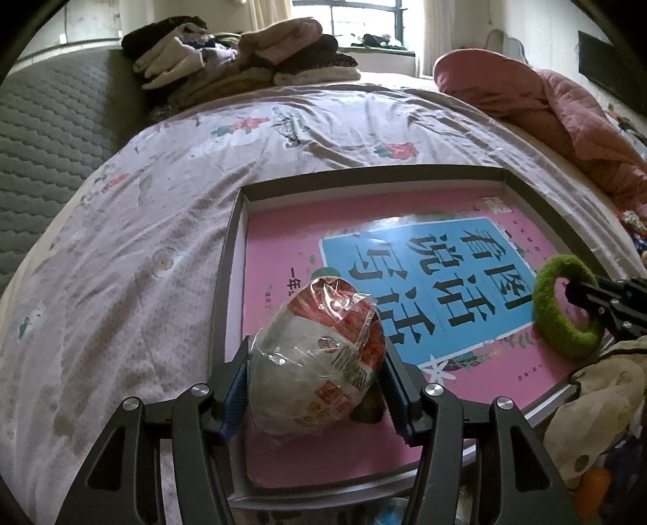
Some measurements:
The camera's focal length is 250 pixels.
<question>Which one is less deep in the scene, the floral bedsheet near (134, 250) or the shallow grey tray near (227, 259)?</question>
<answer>the shallow grey tray</answer>
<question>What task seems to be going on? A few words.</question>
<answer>Gripping a plastic-wrapped packet</answer>
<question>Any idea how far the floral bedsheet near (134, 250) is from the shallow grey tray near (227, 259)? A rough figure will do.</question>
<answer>about 135 millimeters</answer>
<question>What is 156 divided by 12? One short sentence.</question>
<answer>156 divided by 12 is 13.</answer>
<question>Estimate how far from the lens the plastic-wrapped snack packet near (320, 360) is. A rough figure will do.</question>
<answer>about 78 millimeters</answer>
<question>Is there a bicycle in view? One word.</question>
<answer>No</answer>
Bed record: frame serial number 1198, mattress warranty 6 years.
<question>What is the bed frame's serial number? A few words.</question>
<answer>Serial number 1198</answer>
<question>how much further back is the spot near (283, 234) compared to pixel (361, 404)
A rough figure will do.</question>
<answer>about 89 millimeters</answer>
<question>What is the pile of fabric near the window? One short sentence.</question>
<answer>It is a stack of folded clothes.</answer>
